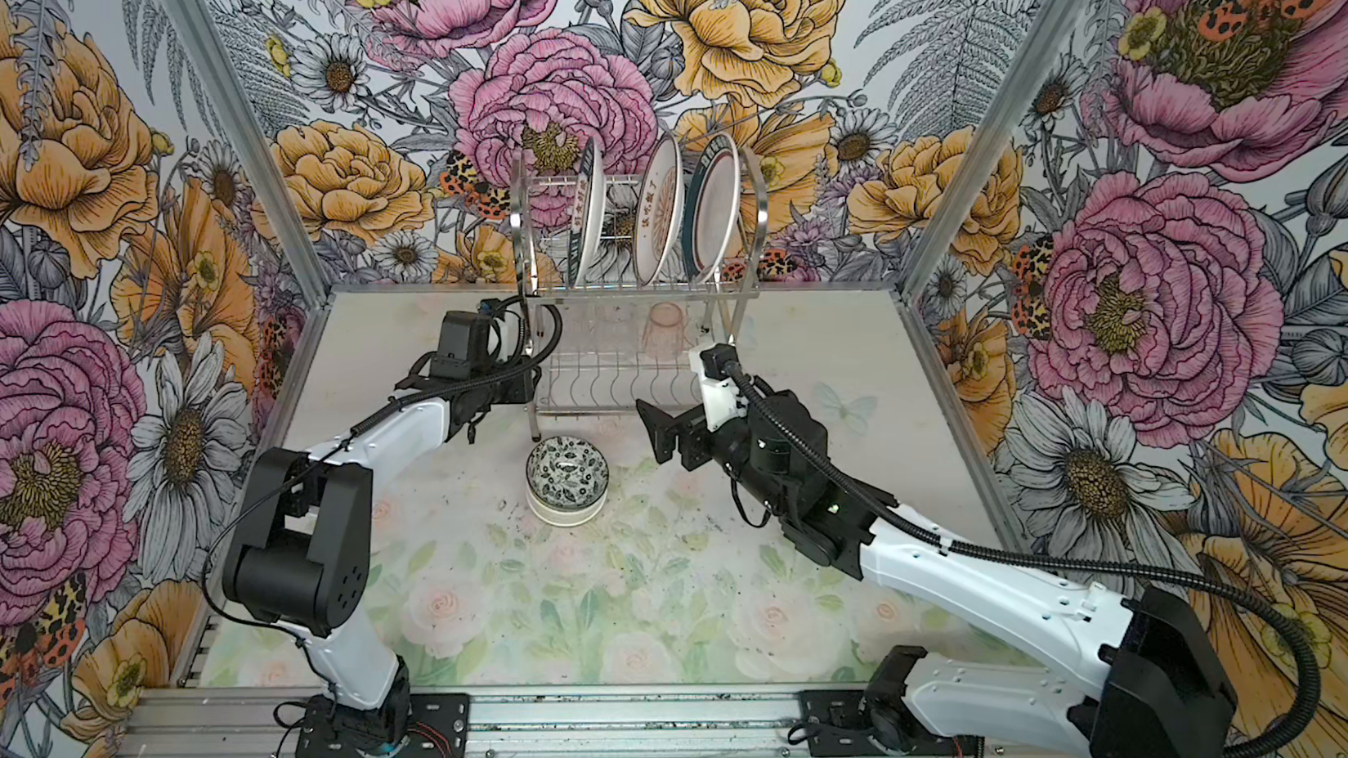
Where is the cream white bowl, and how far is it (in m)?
(581, 515), 0.854 m
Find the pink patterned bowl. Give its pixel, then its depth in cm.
(565, 471), 92.4 cm
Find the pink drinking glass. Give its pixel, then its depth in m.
(662, 332), 1.026 m
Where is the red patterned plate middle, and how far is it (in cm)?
(653, 202), 90.2 cm
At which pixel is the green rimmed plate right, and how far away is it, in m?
(714, 201), 0.906 m
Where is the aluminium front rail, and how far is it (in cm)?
(512, 725), 76.6 cm
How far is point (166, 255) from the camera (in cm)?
83.6
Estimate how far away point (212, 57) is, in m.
0.900
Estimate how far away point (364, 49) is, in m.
0.931
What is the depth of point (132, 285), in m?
0.767
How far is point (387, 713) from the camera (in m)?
0.654
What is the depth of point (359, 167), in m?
1.079
